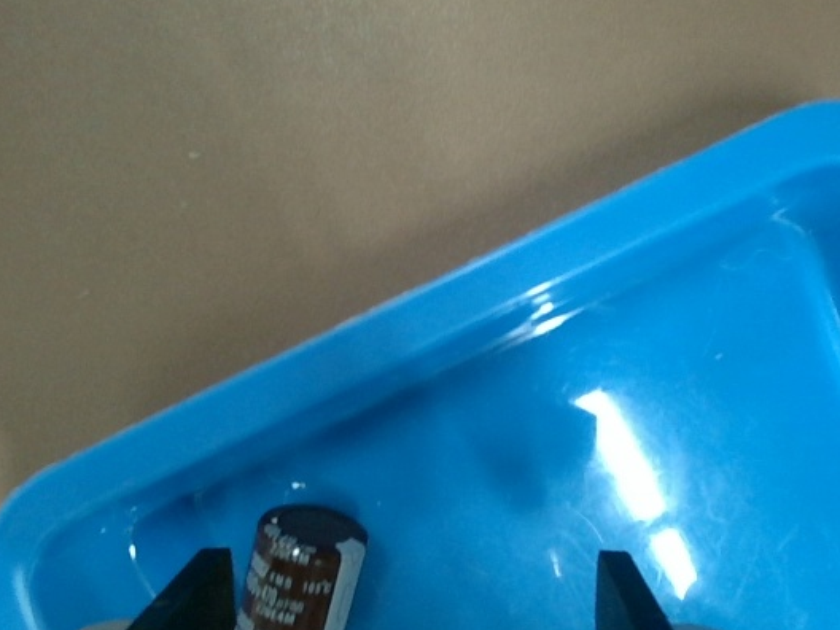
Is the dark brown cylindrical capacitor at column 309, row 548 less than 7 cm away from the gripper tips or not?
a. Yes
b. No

a

